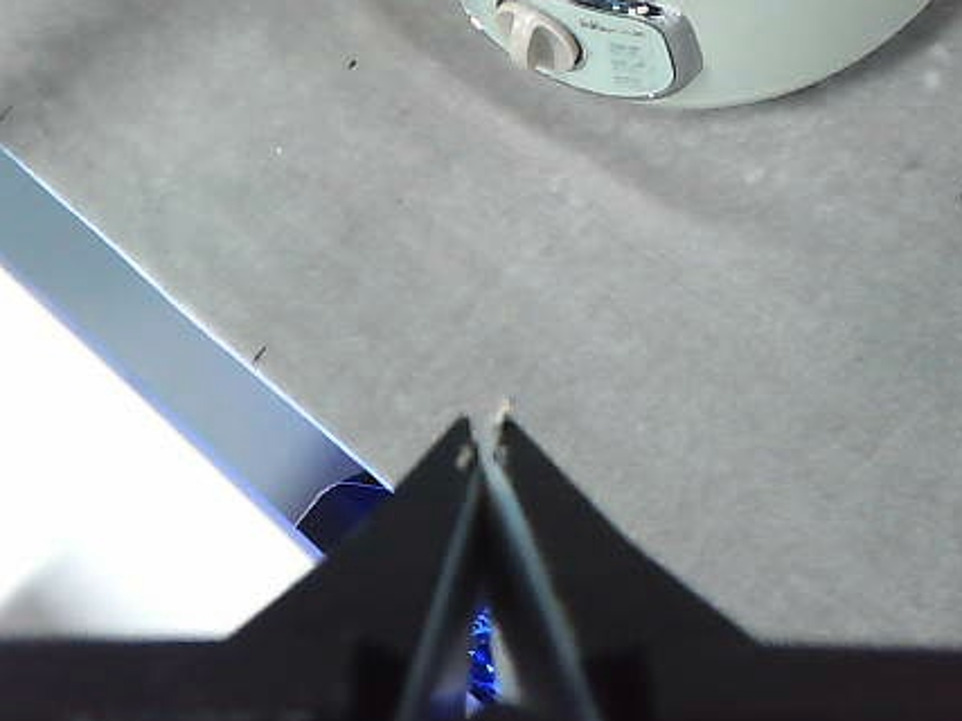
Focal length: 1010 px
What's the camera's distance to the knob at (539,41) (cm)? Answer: 41.1 centimetres.
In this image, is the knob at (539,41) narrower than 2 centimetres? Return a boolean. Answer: False
